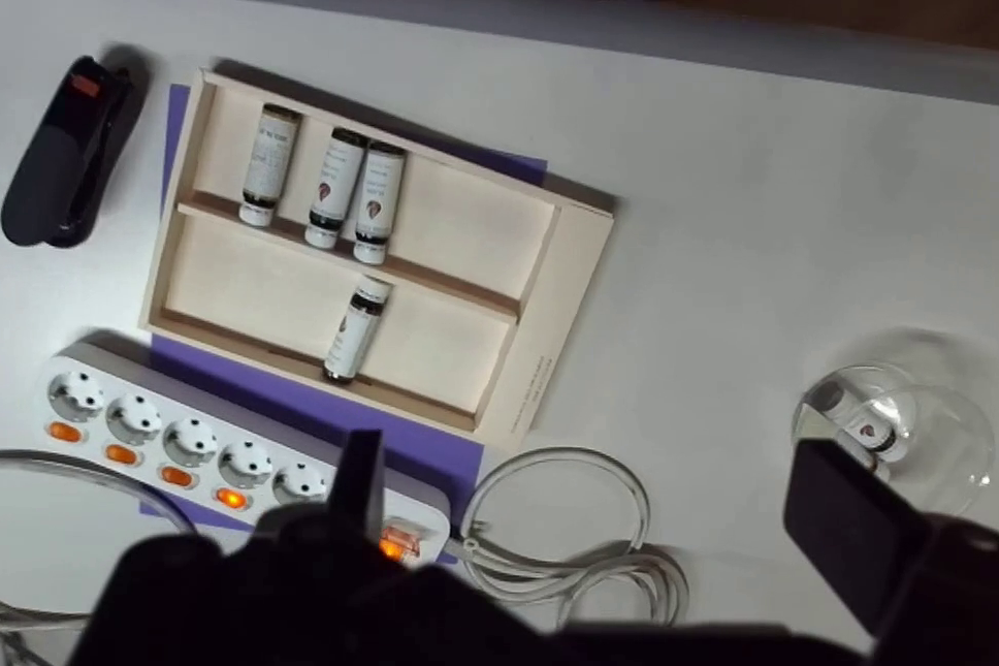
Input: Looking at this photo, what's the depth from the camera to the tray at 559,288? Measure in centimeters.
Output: 52.0
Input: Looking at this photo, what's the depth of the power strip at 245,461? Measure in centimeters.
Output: 58.4
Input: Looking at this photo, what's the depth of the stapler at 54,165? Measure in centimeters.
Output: 48.8
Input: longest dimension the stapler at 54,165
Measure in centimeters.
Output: 12.7
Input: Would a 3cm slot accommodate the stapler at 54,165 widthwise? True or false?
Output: False.
